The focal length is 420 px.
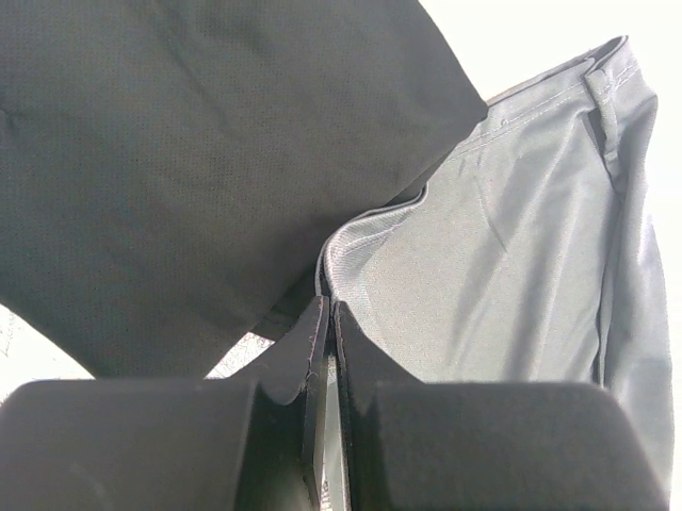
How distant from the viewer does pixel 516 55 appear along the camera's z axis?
0.280m

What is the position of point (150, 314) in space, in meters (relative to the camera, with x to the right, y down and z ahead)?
(-0.077, 0.023, 0.176)

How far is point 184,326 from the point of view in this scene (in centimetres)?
18.3

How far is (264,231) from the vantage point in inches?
7.70

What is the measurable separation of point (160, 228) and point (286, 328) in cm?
8.5

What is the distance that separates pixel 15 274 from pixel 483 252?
0.866 ft

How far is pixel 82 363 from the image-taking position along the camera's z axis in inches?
6.60

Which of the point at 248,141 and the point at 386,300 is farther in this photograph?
the point at 386,300

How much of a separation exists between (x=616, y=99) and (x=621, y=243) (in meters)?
0.112

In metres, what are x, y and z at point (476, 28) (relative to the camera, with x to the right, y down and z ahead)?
(0.093, -0.149, 0.266)

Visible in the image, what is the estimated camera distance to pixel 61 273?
0.527 feet

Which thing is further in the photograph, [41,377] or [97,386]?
[41,377]

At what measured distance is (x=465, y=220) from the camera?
284mm

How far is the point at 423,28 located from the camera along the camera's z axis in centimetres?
20.0

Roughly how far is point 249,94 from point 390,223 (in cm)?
10.0

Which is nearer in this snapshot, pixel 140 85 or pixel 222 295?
pixel 140 85

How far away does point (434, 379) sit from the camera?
288mm

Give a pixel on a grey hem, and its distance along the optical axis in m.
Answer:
(352, 230), 0.206 m
